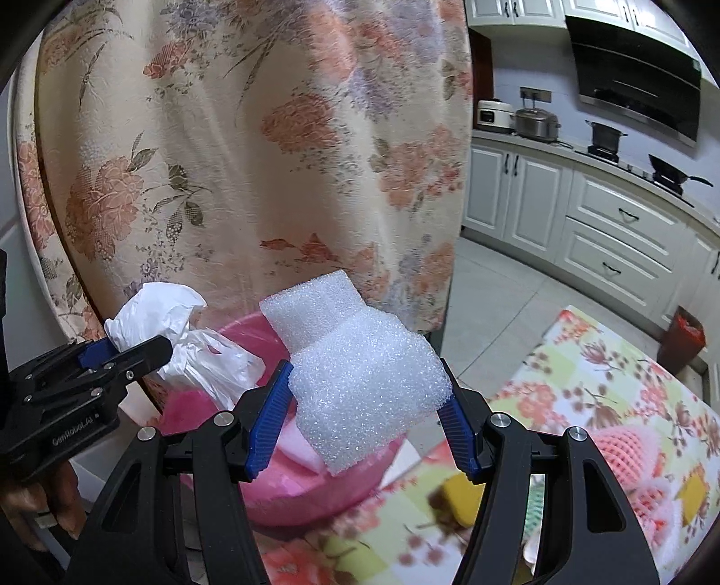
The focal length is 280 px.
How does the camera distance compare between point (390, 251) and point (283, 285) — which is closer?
point (283, 285)

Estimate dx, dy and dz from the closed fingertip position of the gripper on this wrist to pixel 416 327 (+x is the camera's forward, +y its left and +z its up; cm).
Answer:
(46.9, -11.8, -2.9)

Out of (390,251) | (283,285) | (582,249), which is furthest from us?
(582,249)

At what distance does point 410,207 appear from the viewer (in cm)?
43.4

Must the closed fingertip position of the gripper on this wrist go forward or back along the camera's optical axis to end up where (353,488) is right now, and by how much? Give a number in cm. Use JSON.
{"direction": "forward", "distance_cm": 4.5}

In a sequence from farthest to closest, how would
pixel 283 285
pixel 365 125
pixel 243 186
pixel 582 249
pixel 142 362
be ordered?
pixel 582 249 > pixel 283 285 > pixel 365 125 > pixel 243 186 > pixel 142 362

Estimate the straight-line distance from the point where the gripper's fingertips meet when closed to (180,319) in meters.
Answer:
0.12

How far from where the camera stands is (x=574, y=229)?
1.18 meters

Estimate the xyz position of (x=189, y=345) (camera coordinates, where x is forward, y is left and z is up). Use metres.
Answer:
(0.153, 0.112, -0.031)

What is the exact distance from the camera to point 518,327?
116.9cm

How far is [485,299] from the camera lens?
1.36 metres

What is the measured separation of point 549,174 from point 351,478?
1652mm

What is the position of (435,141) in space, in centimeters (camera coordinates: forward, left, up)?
(40.0, -12.4, 26.1)

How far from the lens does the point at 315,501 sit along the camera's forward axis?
0.16m

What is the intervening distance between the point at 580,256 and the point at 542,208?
14.06 inches

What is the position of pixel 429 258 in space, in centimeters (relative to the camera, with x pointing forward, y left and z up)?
(52.5, -13.0, 7.5)

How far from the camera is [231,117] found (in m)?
0.22

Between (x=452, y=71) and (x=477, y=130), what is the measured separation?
1411mm

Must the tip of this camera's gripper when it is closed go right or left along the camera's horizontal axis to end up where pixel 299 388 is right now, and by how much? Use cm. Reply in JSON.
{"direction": "left", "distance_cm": 2.5}

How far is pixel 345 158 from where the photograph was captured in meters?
0.29

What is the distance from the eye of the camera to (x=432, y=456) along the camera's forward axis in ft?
0.78

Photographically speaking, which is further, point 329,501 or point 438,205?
point 438,205

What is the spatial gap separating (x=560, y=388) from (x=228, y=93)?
51.5 centimetres

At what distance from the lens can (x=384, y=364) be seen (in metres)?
0.10

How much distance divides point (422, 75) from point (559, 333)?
1.469 ft

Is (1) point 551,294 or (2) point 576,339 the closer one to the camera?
(2) point 576,339

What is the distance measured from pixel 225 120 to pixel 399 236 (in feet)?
1.03
